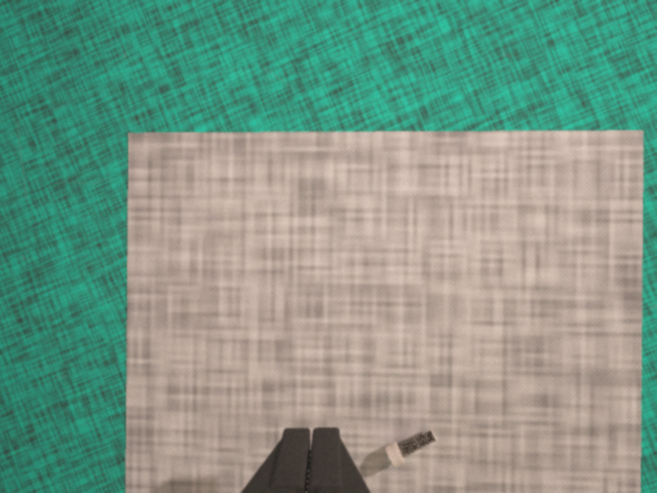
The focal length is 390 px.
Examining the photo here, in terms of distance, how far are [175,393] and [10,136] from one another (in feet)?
0.488

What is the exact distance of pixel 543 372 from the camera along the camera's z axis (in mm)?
178

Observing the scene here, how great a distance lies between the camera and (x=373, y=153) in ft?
0.594

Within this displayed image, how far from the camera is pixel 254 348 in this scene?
7.22 inches

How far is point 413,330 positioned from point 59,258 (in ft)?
0.569

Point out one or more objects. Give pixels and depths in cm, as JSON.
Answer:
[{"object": "bolt", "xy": [408, 448], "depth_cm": 17.4}]

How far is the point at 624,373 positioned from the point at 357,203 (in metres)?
0.144

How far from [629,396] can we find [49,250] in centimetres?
28.1

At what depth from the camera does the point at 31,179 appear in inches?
7.42

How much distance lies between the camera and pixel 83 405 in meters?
0.187

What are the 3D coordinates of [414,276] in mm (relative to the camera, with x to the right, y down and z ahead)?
(40, 14, 180)

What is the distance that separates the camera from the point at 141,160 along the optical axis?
18.6cm

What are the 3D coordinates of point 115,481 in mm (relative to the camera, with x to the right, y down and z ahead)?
(-103, 113, 187)

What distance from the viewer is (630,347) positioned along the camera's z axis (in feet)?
0.578

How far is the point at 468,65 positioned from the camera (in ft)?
0.590
